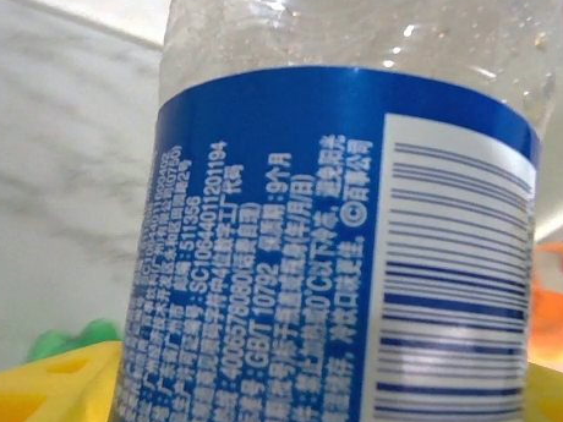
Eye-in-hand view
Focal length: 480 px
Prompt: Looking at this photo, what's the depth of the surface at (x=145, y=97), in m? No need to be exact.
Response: 0.45 m

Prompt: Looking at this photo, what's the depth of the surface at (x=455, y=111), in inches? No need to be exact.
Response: 2 in

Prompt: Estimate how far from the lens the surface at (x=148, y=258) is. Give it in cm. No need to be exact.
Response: 7 cm

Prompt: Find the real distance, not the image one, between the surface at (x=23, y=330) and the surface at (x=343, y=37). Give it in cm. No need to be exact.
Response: 25 cm

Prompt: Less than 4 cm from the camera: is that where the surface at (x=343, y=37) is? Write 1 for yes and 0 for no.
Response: 0

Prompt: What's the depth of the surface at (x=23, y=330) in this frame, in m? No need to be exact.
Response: 0.26 m

